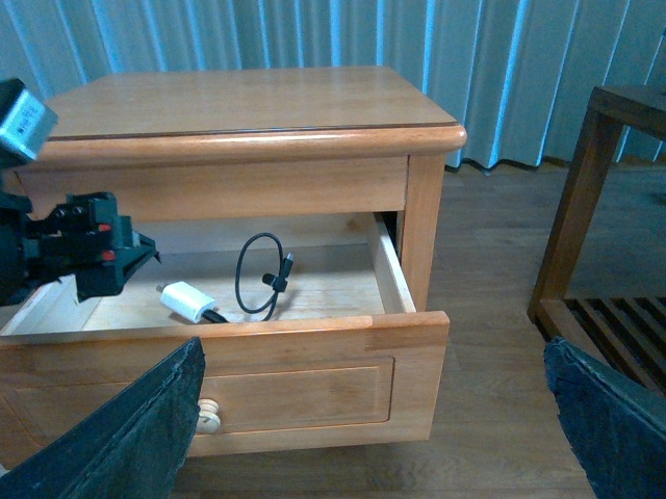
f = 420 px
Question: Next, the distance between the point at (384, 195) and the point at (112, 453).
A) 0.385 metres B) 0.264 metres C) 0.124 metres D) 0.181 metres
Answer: A

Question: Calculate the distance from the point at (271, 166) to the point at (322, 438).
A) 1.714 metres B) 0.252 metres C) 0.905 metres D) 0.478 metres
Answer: B

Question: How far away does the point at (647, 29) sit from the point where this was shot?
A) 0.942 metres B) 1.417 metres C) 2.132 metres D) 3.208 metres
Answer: B

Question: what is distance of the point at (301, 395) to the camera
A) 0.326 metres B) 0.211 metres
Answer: A

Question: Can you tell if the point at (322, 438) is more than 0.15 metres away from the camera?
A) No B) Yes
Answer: B

